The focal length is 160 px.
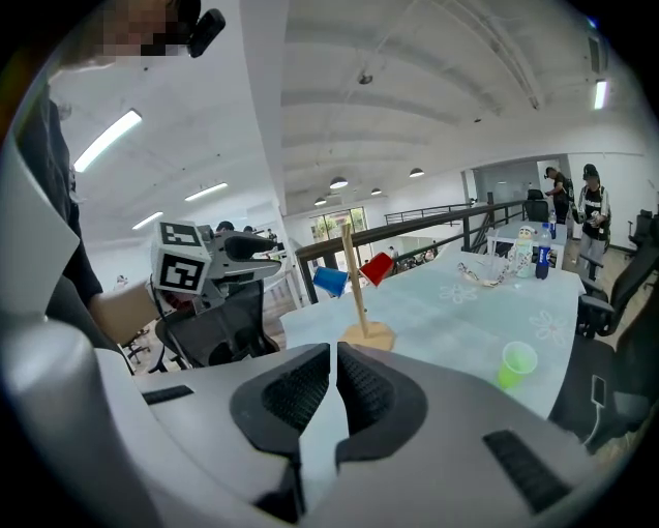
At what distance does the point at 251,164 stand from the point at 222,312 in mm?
4451

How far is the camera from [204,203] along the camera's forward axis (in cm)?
395.9

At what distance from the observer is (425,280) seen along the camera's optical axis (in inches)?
26.86

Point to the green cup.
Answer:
[515, 363]

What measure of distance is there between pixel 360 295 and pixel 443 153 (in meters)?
6.57

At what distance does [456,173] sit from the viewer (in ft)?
13.54

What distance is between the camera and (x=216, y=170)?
10.657ft

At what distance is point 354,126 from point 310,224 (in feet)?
12.94

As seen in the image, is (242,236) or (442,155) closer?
(242,236)

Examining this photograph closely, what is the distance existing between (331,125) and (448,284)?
167.43 inches

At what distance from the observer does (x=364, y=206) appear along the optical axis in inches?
273.57

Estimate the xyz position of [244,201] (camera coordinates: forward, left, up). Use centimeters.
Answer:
(444.1, 269.2, 198.1)

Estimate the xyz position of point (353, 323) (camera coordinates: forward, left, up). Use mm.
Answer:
(533, -84, -213)

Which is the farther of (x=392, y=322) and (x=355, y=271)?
(x=392, y=322)

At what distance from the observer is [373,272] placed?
1.210 feet

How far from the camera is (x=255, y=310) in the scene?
30.60 inches

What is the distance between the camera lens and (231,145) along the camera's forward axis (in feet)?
8.83

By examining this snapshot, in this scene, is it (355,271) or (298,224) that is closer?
(355,271)
